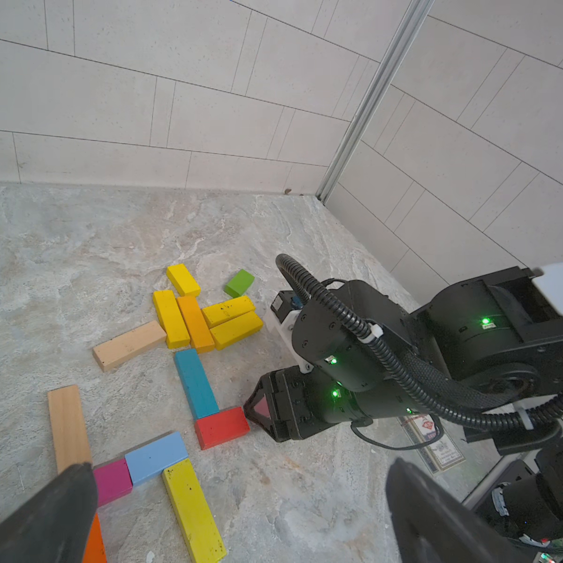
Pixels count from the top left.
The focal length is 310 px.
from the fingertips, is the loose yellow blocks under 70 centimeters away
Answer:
Yep
